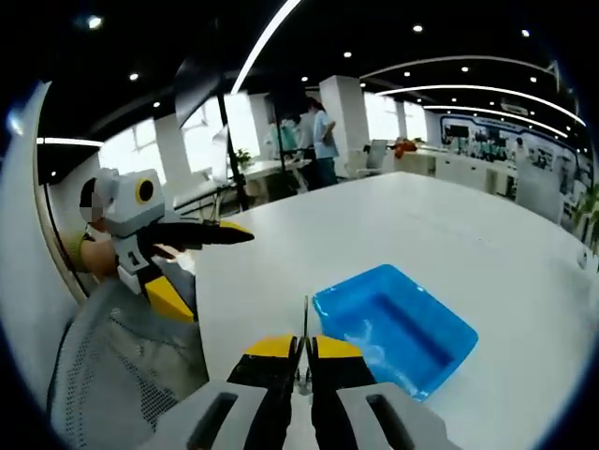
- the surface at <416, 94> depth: 142 in.
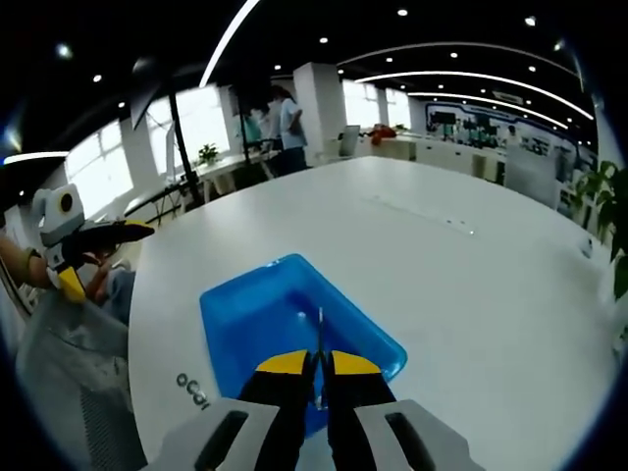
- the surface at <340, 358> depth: 4 in.
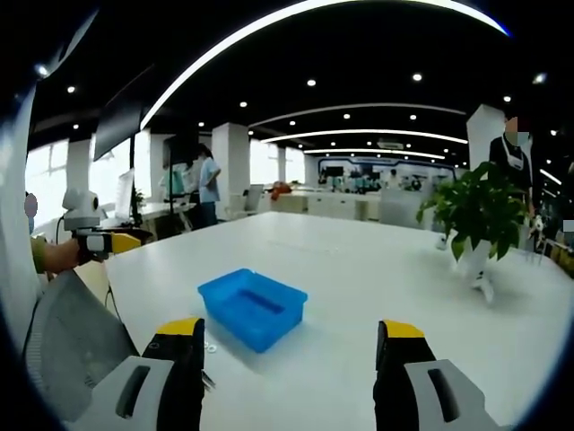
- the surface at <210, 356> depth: 8 in.
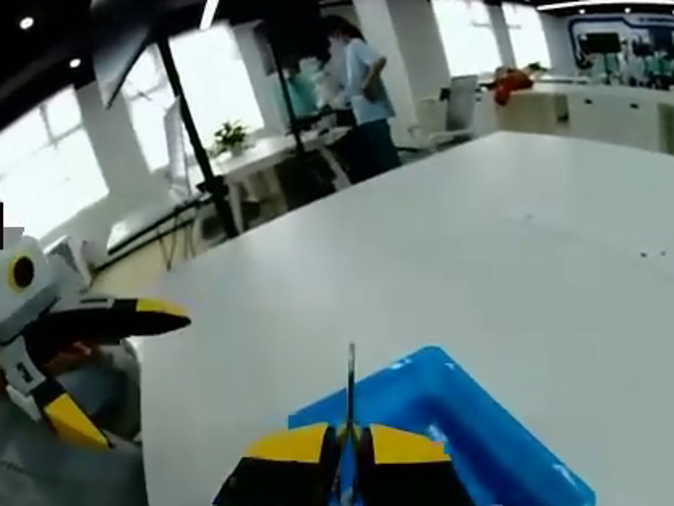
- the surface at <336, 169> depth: 87 in.
